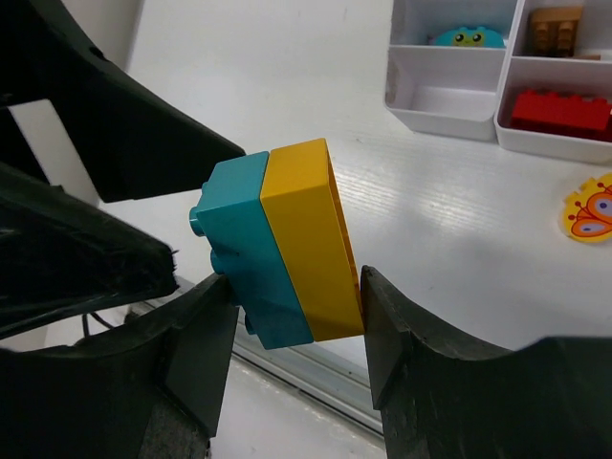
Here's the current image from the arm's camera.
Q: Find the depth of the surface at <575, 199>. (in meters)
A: I'd say 0.301 m.
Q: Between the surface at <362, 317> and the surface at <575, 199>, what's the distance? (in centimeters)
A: The distance is about 26.2 cm.
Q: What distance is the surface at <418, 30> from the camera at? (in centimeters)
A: 35.5 cm, roughly.
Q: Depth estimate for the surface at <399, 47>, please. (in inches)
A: 12.2 in from the camera.
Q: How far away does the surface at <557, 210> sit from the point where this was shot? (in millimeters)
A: Close to 332 mm.
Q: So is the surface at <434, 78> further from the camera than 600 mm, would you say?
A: No.
